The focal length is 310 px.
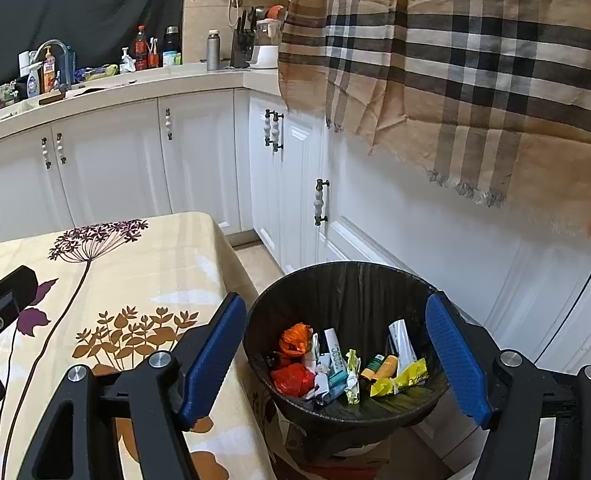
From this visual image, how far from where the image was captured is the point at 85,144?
924 millimetres

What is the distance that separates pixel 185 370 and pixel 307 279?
0.41 m

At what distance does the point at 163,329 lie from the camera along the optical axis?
0.878ft

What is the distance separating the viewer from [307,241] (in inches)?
35.50

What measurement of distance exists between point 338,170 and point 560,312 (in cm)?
51.6

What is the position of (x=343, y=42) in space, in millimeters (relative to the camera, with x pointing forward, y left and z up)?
(443, -72, 332)

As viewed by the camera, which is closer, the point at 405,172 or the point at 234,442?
the point at 234,442

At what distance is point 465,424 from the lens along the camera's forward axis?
0.46 m

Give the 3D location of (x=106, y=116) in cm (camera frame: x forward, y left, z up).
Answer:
(91.5, 70.4, 42.3)

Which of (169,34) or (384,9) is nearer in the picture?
(384,9)

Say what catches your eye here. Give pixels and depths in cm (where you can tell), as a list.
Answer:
- box (336, 462)
- black trash bin (336, 281): 48.3 cm

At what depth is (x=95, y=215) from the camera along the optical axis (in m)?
1.08

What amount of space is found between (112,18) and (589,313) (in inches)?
80.25

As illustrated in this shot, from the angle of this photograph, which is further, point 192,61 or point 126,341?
point 192,61

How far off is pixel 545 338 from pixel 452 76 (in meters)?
0.35

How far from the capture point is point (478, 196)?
31.1cm

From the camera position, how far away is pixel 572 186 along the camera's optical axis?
0.21 meters

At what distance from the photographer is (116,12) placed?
3.642 feet
